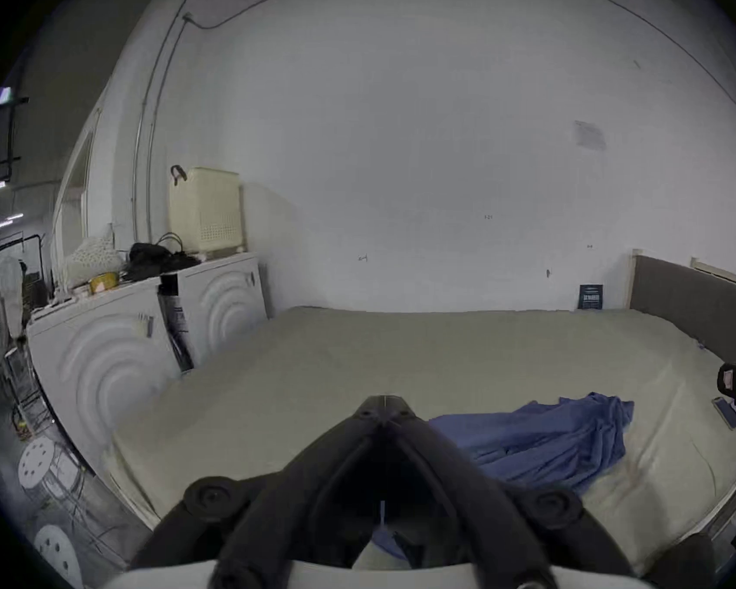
Query: What's the z-distance of point x=494, y=196 from the camera?
Result: It's about 40.5 in away.
Query: Do you think point x=513, y=303 or point x=343, y=397 is closer to the camera?
Result: Point x=343, y=397 is in front.
Query: From the camera's point of view, is point x=404, y=455 more than 6 in away? True or false?
Result: False
Query: Now find how far point x=343, y=114 is from point x=494, y=196.
Result: roughly 35.5 in
Query: Please compute the straight-line distance between point x=552, y=280 and point x=513, y=303.
Result: Roughly 10.1 in.
